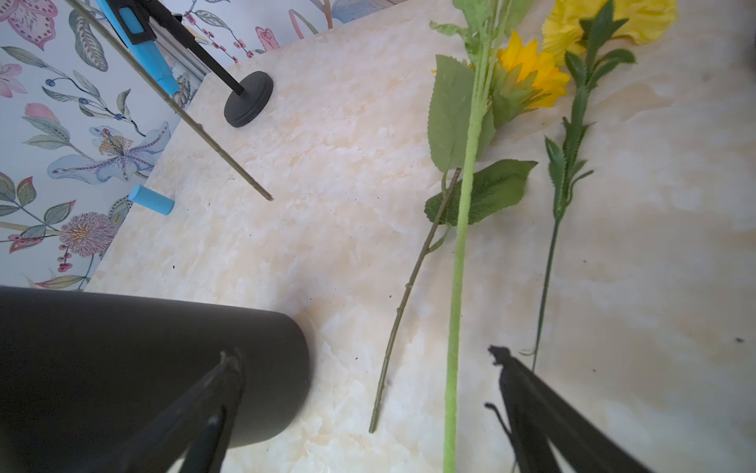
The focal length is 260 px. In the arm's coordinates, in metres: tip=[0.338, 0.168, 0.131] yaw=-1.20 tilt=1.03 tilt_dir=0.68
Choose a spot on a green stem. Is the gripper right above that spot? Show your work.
Green stem: pixel (557, 220)
Where the gripper would land: (445, 379)
Gap right in the picture ≈ 0.091 m
Gap up in the picture ≈ 0.089 m
Picture right, in the arm's axes = (cos(yaw), sin(yaw)) = (cos(-1.20), sin(-1.20)) = (0.362, -0.932)
Picture up, in the arm's axes = (-sin(yaw), cos(yaw)) = (0.932, 0.362)
Move = gap right × picture right + gap up × picture up = 0.091 × (0.362, -0.932) + 0.089 × (0.932, 0.362) = (0.116, -0.053) m
Target = tip + move = (0.338, 0.168) + (0.116, -0.053) = (0.454, 0.115) m
Length of the move = √(0.116² + (-0.053)²) = 0.128 m
Lined up (within 0.02 m)? 0.128 ≥ 0.02, so no
